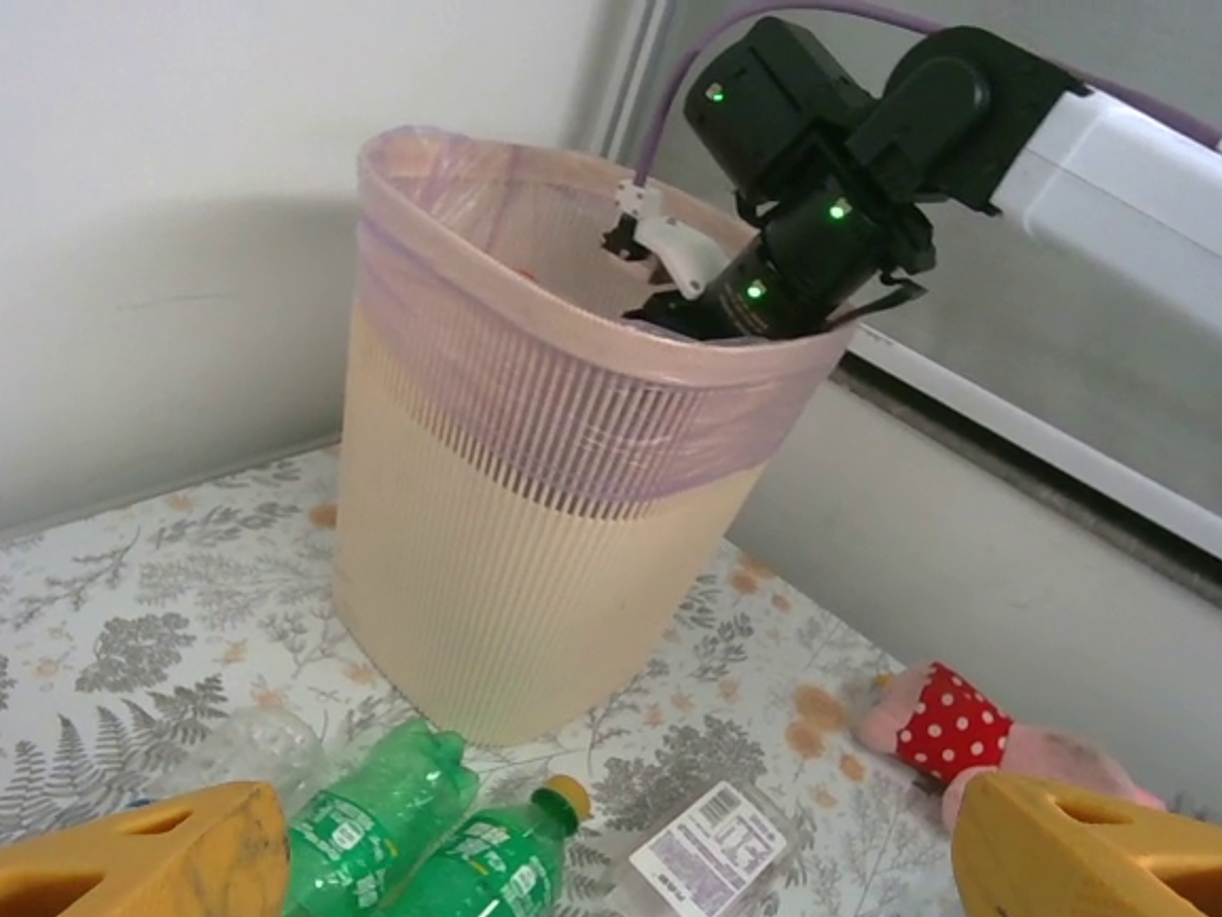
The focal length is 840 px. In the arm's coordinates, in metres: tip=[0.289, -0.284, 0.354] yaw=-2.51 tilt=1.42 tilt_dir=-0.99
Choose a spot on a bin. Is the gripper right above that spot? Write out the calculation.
Bin: pixel (530, 488)
Going straight down, the gripper lands: below the image
Gap right in the image ≈ 0.000 m
Gap up in the image ≈ 0.278 m
Image right, in the arm's axes = (cos(yaw), sin(yaw)) = (cos(-2.51), sin(-2.51)) = (-0.807, -0.590)
Image up, in the arm's axes = (-sin(yaw), cos(yaw)) = (0.590, -0.807)
Move = gap right × image right + gap up × image up = 0.000 × (-0.807, -0.590) + 0.278 × (0.590, -0.807) = (0.164, -0.224) m
New position = tip + move = (0.289, -0.284) + (0.164, -0.224) = (0.453, -0.508) m
Distance to move = √(0.164² + (-0.224)²) = 0.278 m
Lined up (within 0.02 m)? 0.278 ≥ 0.02, so no
